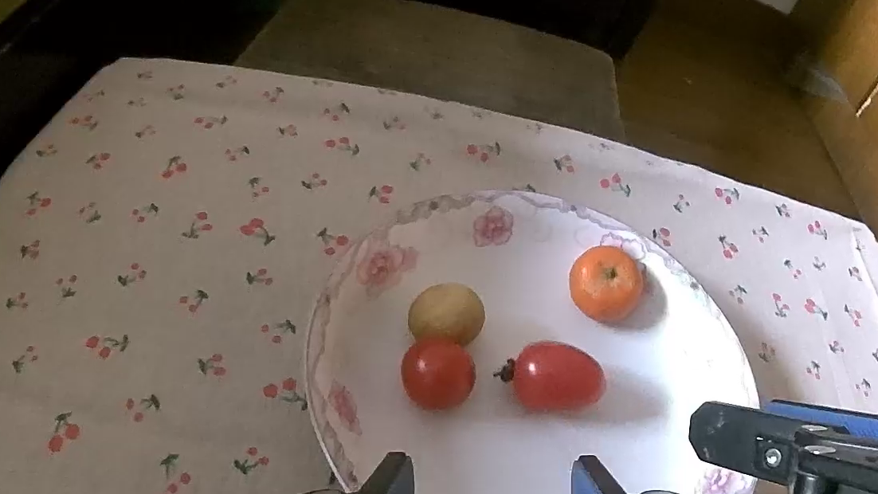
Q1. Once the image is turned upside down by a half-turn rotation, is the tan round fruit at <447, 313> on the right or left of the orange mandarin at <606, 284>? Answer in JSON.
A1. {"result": "right"}

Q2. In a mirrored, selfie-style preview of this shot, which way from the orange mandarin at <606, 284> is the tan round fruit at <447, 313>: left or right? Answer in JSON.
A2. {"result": "right"}

